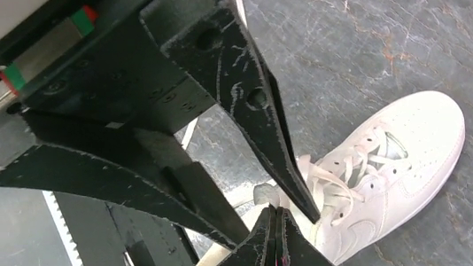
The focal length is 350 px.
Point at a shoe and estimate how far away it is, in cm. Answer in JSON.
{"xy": [384, 173], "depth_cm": 28.7}
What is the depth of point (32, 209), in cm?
42.0
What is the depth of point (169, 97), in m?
0.141
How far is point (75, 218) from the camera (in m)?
0.406
